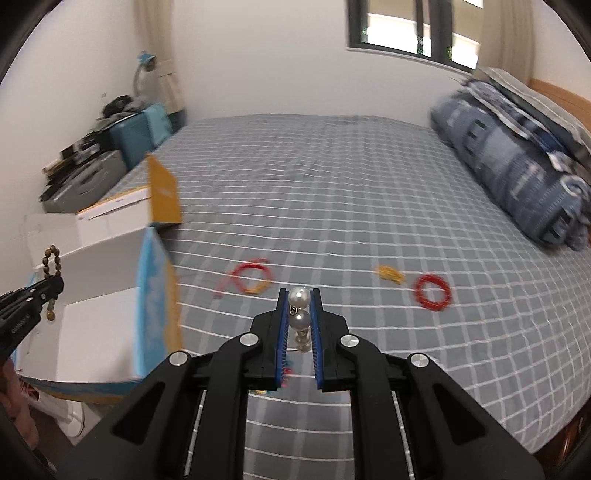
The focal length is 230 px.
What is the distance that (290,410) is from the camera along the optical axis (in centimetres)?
21.4

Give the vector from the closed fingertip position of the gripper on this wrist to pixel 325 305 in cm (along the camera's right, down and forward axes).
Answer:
(3.4, 6.0, 19.8)

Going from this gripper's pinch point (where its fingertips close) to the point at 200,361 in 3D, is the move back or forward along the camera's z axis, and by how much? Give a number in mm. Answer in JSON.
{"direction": "back", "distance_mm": 62}

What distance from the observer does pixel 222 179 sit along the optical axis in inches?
26.62

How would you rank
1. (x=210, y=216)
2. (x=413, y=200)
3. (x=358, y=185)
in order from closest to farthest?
(x=210, y=216) → (x=413, y=200) → (x=358, y=185)

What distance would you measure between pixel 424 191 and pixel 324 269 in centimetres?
45.4

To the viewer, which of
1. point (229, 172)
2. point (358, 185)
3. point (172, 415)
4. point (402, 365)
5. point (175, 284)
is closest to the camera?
point (172, 415)

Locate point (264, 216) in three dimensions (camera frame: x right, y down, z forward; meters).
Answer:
(-0.085, -0.056, 0.514)

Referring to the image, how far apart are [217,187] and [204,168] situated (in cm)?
18.2

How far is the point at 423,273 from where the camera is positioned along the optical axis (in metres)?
0.367

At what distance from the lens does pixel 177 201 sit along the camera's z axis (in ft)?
1.570

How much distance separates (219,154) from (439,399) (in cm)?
96.3

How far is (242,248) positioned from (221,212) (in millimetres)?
159

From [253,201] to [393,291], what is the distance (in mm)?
400

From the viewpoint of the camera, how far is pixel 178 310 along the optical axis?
1.047ft

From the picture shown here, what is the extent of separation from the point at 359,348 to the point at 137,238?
1.173ft

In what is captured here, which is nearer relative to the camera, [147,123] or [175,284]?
[175,284]

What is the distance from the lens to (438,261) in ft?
1.268

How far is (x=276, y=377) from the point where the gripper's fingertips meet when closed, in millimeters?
67

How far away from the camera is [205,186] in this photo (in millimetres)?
649

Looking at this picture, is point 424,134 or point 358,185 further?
point 424,134

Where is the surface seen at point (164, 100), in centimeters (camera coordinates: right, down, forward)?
(-77.1, -78.8, 92.6)

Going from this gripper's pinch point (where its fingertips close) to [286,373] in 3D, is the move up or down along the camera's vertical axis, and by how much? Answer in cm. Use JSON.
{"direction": "down", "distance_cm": 13.1}

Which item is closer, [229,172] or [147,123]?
[229,172]

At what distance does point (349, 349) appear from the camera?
0.071 metres

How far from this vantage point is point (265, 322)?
90 millimetres

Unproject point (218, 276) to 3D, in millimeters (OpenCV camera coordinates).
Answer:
(-144, 62, 371)
